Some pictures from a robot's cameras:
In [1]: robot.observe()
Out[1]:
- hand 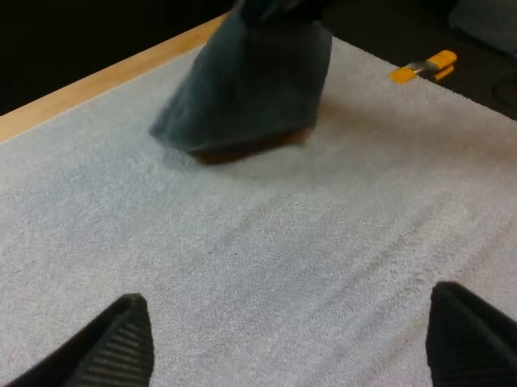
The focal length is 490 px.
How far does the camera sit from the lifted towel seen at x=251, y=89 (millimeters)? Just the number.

501

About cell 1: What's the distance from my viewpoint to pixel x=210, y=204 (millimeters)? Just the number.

535

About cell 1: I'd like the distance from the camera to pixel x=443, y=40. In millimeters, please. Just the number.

1088

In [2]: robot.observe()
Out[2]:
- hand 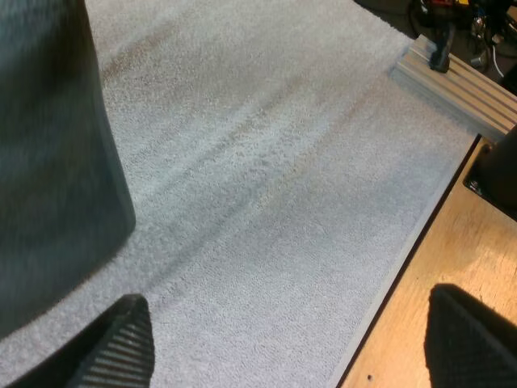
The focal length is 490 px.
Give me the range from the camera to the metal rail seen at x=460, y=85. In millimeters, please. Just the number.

563

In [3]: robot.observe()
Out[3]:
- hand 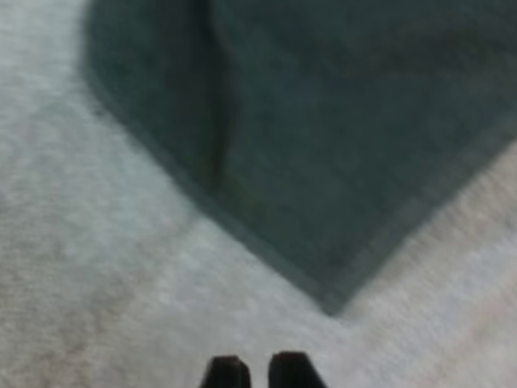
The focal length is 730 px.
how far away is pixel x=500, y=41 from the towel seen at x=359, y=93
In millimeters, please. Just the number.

71

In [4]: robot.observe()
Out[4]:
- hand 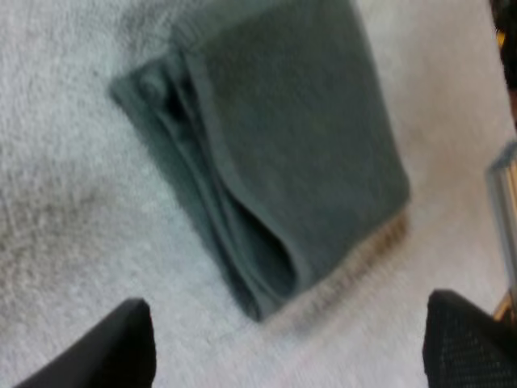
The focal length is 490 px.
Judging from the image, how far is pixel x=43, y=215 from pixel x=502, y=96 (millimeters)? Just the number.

432

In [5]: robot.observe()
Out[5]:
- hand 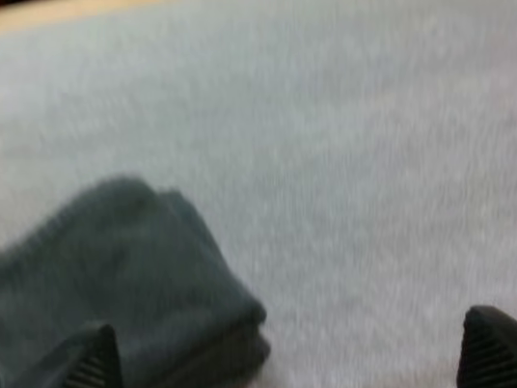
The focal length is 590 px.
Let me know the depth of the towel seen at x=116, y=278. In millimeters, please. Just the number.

330

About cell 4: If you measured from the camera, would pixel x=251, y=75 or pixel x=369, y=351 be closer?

pixel x=251, y=75

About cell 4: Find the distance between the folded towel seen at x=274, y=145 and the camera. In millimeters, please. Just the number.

233

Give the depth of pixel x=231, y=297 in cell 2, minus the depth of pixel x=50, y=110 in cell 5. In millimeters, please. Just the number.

-152

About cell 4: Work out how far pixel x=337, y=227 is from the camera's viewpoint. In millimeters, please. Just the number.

253

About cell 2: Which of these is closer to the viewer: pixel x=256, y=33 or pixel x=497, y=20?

pixel x=256, y=33

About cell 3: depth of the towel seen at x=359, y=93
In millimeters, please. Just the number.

334

